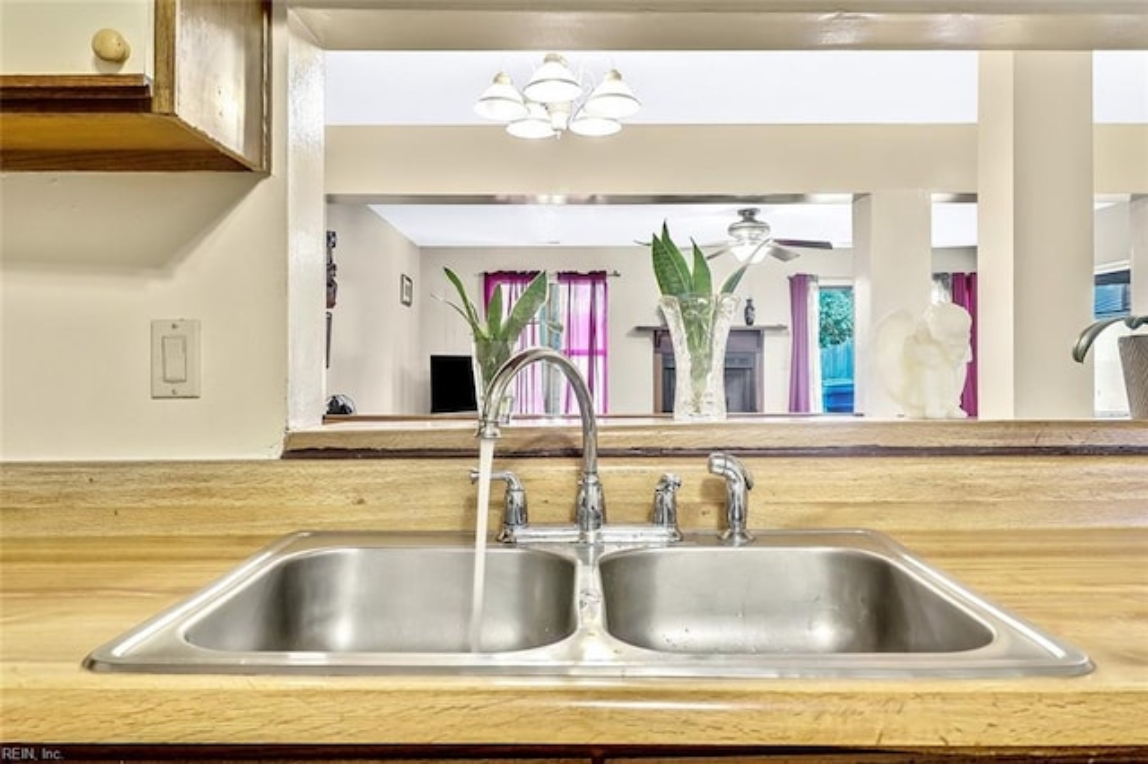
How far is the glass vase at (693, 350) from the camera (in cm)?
113.9
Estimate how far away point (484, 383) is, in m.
1.20
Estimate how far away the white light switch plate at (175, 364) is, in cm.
102.5
